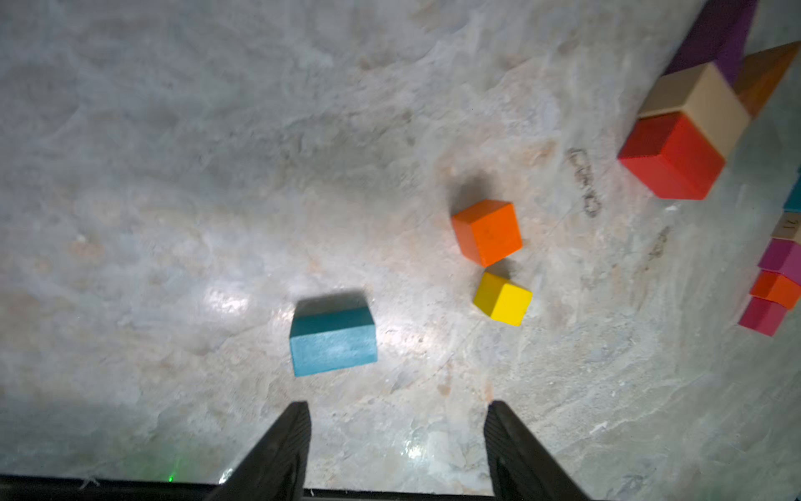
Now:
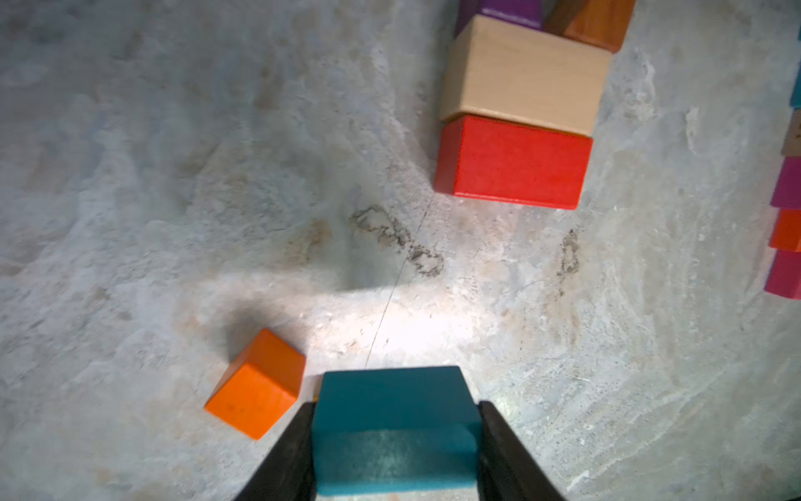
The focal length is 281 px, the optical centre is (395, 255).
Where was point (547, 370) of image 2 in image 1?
[617, 323]
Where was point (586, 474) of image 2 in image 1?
[605, 424]
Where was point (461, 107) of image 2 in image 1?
[681, 108]
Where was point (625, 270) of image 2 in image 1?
[681, 270]
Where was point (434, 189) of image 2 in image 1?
[617, 157]
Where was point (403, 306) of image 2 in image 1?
[566, 229]
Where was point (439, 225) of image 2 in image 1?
[608, 183]
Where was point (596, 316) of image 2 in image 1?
[656, 295]
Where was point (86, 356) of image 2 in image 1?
[367, 157]
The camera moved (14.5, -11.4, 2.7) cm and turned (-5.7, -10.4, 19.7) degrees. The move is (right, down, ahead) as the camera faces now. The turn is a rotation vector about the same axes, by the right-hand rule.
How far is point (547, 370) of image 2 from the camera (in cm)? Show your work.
In image 1: (617, 323)
Lens distortion: small
Corrected for the turn = (617, 323) rotated by (5.7, 10.4, -19.7) degrees = (720, 202)
Shift in x = 720 - 547 = 173 px
Pixels from centre = 720 - 395 = 325 px
Depth = (focal length × move right - pixels from centre × move ahead) / shift = (281 × 14.5 - 325 × 2.7) / 173 = (4074.5 - 877.5) / 173 = 3197 / 173 = 18.5 cm
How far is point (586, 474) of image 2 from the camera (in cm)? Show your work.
In image 1: (605, 424)
Lens distortion: small, but non-square pixels can throw off triangulation
Estimated depth ≈ 21.6 cm
